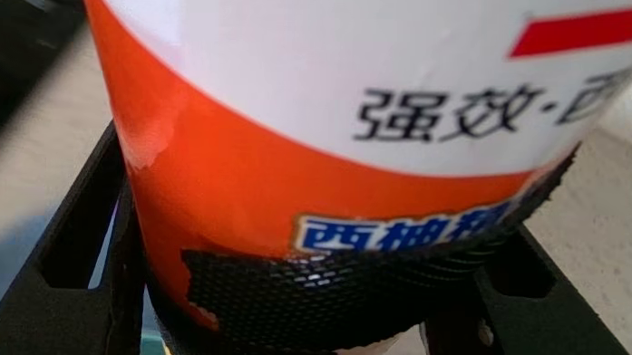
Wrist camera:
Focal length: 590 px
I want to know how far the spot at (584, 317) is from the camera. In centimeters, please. about 8.8 cm
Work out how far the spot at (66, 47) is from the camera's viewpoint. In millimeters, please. about 297 mm
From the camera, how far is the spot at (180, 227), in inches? about 3.0 in
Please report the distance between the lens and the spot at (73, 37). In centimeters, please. about 30.0 cm
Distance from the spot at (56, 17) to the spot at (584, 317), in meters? about 0.299 m
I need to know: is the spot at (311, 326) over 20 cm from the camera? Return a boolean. false
